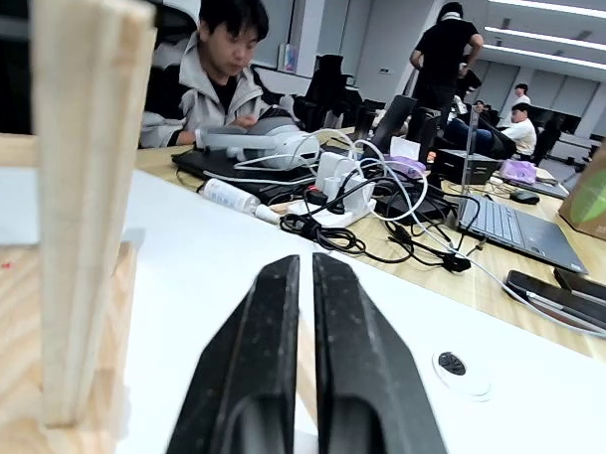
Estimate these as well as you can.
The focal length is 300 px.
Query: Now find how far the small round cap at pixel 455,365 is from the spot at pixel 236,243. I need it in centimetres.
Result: 29.8 cm.
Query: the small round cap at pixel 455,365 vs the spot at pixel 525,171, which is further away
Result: The spot at pixel 525,171.
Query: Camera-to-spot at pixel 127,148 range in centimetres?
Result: 10.1 cm.
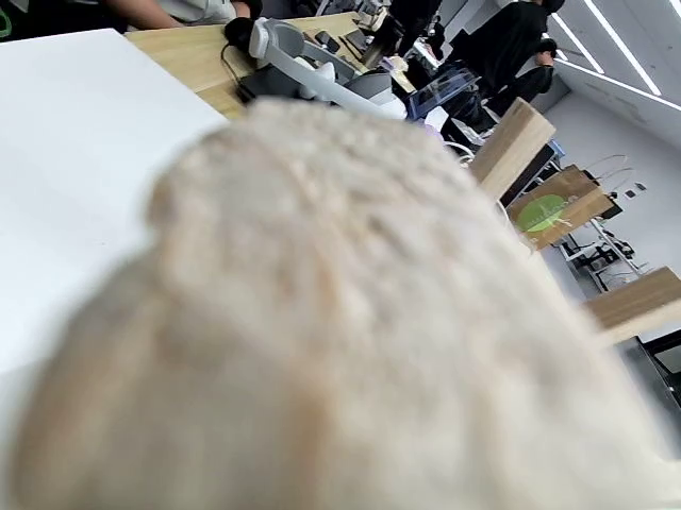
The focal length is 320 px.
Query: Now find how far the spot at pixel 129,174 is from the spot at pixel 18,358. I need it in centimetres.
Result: 16.5 cm.
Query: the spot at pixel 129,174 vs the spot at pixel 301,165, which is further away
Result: The spot at pixel 129,174.
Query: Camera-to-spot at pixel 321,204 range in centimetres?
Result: 7.1 cm.
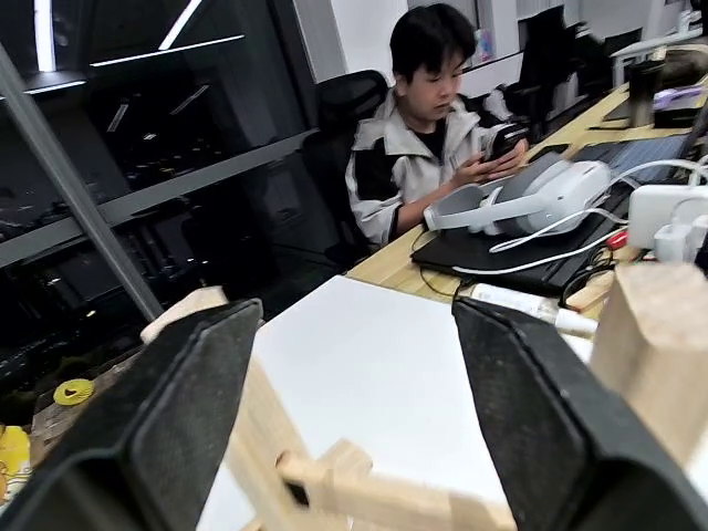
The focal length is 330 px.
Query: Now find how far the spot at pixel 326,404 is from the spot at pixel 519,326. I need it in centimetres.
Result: 35.3 cm.
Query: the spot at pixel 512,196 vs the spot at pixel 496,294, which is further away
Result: The spot at pixel 512,196.
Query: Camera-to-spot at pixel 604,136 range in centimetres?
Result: 98.8 cm.
